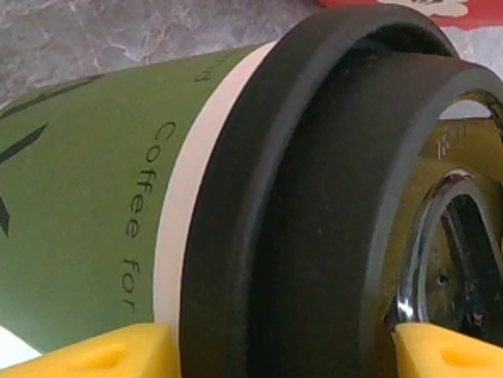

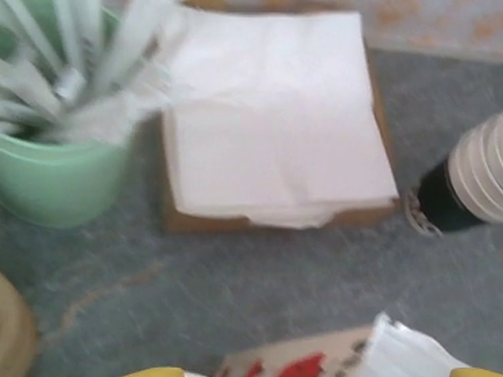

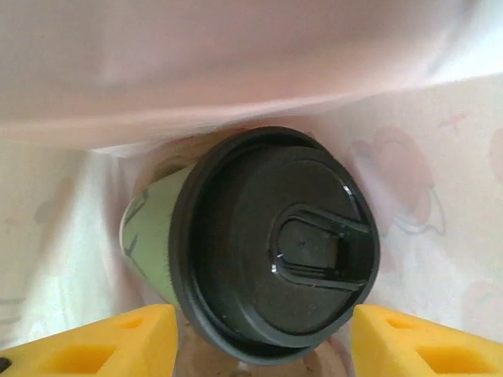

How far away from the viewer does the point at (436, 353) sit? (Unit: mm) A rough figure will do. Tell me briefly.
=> Somewhere near 70 mm.
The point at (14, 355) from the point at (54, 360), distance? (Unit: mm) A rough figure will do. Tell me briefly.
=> About 7 mm apart.
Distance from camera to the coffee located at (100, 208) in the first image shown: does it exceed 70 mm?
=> yes
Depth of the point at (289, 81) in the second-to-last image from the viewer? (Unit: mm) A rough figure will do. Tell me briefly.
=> Roughly 505 mm from the viewpoint.
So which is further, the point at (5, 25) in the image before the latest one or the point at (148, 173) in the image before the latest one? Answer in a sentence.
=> That's the point at (148, 173) in the image before the latest one.
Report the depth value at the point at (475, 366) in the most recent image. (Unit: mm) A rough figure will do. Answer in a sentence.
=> That's 66 mm.
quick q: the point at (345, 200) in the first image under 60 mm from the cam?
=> no
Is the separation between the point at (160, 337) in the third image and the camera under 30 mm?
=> no
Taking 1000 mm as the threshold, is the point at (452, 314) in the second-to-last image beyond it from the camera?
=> no
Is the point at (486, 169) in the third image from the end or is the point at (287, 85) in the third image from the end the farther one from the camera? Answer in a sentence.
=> The point at (486, 169) in the third image from the end lies farther out.
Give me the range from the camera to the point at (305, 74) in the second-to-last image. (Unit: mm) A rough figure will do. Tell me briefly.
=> 511 mm, roughly.
